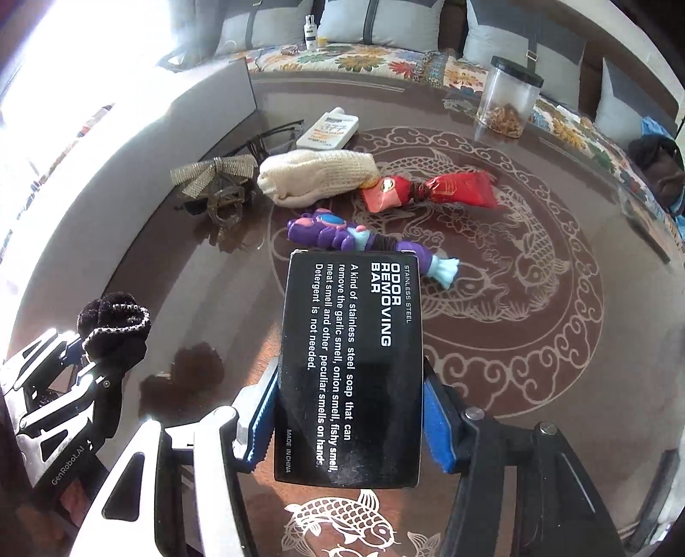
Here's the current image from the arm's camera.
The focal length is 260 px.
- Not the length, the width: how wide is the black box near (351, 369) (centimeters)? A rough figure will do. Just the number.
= 5
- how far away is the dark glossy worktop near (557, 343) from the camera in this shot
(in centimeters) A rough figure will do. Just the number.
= 17
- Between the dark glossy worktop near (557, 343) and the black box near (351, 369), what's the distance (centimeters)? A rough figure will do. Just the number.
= 19
